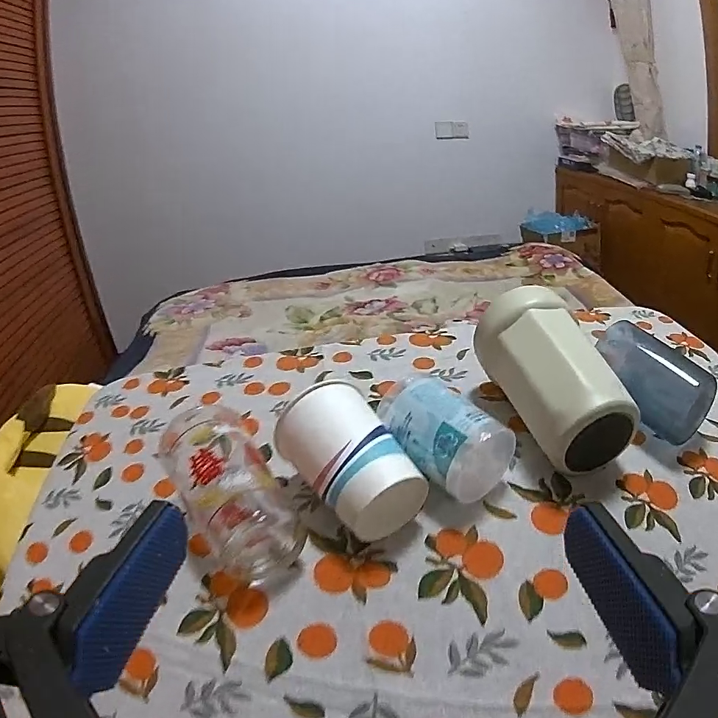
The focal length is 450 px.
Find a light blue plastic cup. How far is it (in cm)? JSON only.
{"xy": [447, 439], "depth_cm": 26.2}
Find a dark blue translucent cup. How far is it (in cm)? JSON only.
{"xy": [658, 388], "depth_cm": 29.1}
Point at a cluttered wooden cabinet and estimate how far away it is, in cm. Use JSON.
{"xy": [712, 248], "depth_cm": 121.4}
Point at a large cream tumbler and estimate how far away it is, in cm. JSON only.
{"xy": [555, 375], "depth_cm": 27.9}
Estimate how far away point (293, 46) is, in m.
1.609
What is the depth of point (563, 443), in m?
0.261
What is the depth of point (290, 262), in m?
2.179
